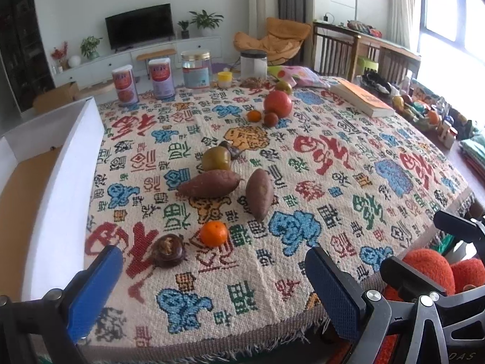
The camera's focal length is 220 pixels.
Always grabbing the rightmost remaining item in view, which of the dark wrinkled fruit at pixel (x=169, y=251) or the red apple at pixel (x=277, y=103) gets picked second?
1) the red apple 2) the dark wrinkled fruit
2
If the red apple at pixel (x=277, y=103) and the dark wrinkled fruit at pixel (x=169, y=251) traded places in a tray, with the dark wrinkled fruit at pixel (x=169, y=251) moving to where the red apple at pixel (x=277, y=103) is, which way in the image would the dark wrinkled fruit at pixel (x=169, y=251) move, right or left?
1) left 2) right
2
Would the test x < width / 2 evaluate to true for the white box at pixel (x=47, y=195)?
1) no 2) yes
2
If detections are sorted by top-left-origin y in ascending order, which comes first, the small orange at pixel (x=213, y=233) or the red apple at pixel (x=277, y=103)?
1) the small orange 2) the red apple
2
